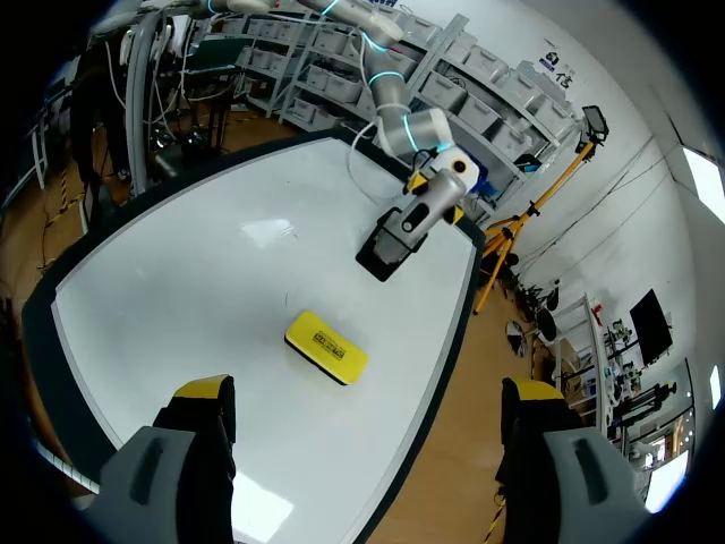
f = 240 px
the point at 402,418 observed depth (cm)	30.3
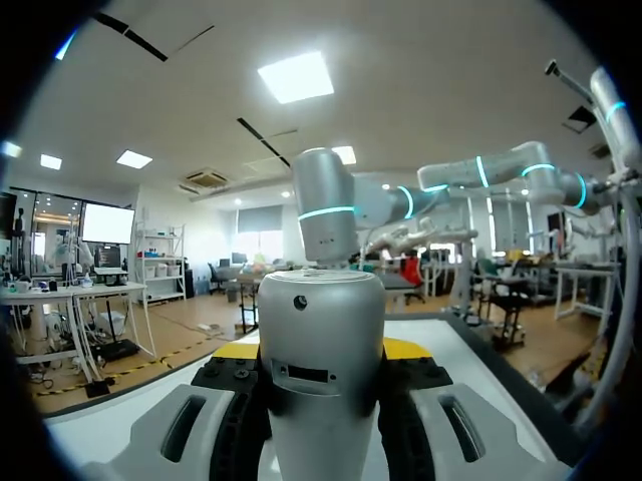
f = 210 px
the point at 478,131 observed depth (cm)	206.3
